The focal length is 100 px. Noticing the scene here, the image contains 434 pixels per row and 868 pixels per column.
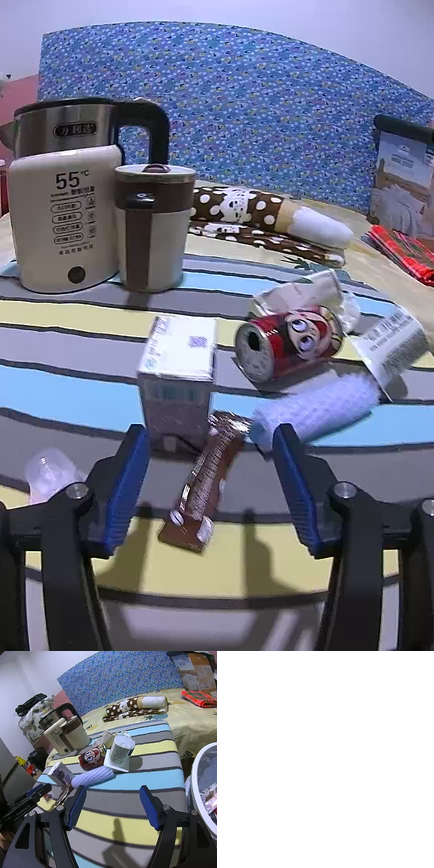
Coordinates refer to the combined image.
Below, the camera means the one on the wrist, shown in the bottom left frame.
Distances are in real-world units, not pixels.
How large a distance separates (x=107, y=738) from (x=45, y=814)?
0.839 ft

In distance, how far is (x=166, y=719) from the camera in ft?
1.55

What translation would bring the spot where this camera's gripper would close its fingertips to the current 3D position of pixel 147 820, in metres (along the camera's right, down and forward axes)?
(0.058, 0.059, 0.009)

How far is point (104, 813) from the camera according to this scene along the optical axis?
0.18 meters

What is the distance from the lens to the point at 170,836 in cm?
4.2

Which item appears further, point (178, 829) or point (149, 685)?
point (149, 685)

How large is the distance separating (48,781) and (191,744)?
69.2 cm

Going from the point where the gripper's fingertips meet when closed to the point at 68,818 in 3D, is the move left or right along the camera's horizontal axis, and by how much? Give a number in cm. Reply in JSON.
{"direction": "left", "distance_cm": 3.7}

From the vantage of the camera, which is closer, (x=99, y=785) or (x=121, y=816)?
(x=121, y=816)

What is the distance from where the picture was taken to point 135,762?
0.25 m

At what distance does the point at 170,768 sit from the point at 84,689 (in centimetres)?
152.0

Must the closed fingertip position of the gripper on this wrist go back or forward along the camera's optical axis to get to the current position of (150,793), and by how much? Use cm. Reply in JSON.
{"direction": "back", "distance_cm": 3.5}

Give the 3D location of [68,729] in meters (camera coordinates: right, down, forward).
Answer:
(-0.157, -0.116, 0.373)

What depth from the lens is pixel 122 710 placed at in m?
0.69

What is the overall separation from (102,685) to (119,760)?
135.5cm

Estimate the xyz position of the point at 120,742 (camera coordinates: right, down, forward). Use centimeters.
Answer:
(2.4, -3.3, 20.2)

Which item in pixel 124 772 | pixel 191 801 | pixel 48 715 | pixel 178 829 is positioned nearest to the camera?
pixel 178 829

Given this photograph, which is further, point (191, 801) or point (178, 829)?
point (191, 801)

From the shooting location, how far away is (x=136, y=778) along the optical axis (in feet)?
0.69

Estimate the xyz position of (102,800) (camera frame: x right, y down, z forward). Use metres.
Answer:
(-0.012, 0.087, 0.205)

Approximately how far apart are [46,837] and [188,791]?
34.9cm

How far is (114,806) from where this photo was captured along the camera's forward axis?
184 millimetres

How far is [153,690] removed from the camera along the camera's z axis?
101.3 centimetres

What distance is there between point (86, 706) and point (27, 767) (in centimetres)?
118.0

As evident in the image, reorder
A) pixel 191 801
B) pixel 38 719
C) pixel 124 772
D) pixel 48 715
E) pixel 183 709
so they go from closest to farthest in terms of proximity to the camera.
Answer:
pixel 191 801 → pixel 124 772 → pixel 48 715 → pixel 183 709 → pixel 38 719

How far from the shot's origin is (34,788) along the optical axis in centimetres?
21.4

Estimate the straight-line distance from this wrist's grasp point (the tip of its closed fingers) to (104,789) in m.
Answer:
0.10
